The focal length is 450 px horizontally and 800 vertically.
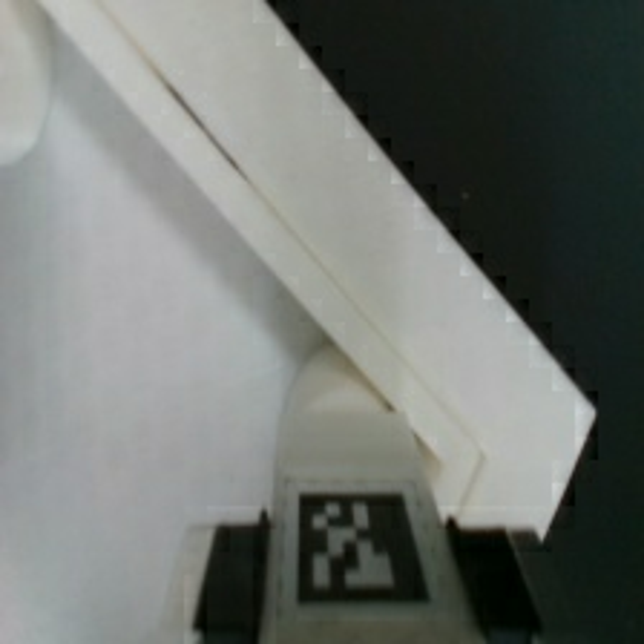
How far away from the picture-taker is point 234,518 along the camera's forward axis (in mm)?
144

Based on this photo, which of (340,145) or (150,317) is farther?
(150,317)

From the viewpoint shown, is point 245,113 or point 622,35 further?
point 622,35

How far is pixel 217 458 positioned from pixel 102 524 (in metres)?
0.039

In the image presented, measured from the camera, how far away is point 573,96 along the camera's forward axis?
13.0 cm

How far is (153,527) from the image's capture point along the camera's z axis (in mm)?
144

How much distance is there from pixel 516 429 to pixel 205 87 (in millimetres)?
88

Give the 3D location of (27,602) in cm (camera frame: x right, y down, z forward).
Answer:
(-9.7, 5.2, 14.7)

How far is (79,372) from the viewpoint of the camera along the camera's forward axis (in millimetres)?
137

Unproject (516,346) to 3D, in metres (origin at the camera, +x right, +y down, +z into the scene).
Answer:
(0.047, 0.004, 0.112)

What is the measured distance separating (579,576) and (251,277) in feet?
0.391

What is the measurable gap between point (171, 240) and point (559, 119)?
0.373ft

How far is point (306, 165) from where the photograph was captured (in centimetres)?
10.6

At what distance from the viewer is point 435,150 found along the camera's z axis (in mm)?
131

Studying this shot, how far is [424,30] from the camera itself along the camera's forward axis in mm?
127

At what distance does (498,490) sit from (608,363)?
5.1cm

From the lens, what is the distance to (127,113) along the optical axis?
127mm

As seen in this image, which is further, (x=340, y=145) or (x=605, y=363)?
(x=605, y=363)

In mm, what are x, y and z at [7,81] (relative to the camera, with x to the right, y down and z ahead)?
(-79, -33, 112)

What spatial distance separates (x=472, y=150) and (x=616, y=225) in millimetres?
45

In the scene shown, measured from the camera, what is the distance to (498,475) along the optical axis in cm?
11.6
